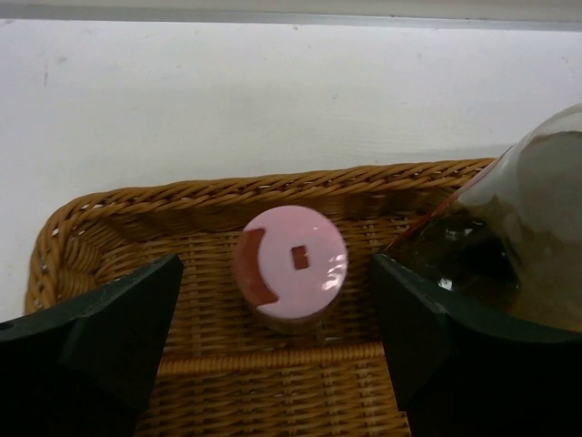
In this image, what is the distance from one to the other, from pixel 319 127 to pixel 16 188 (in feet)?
0.812

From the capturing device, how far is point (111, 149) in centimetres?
28.8

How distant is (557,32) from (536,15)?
0.027 metres

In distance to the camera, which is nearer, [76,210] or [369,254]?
[76,210]

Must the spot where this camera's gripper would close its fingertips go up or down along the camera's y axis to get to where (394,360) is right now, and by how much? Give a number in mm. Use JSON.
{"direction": "down", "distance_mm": 30}

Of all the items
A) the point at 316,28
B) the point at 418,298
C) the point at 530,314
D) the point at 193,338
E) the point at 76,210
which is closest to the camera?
the point at 418,298

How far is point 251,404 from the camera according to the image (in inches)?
8.95

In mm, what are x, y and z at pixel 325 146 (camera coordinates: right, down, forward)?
(34, -64, 292)

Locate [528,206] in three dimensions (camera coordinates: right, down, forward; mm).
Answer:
(76, -5, 109)

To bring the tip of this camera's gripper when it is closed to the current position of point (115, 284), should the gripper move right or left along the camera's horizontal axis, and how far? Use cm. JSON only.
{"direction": "left", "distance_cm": 4.7}

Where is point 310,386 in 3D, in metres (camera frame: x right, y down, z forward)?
(0.017, 0.107, 0.231)

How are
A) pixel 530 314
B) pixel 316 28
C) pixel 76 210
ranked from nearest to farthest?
pixel 530 314, pixel 76 210, pixel 316 28

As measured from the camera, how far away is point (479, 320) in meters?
0.077

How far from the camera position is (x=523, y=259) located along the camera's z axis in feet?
0.379

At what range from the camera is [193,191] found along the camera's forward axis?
0.696 ft

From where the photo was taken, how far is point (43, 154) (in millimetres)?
286

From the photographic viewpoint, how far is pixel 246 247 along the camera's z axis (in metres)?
0.148

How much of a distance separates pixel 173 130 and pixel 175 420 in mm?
216

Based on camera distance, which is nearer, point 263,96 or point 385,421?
point 385,421

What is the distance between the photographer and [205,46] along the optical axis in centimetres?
32.1

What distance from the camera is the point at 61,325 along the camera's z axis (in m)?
0.076

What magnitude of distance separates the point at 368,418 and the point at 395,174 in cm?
15.6

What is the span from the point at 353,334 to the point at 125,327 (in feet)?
0.566

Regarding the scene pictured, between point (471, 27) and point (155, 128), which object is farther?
point (471, 27)

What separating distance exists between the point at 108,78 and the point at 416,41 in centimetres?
28.1

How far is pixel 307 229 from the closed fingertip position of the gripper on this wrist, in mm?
20

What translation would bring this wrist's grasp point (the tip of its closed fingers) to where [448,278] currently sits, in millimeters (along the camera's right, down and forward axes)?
(76, 7, 4)
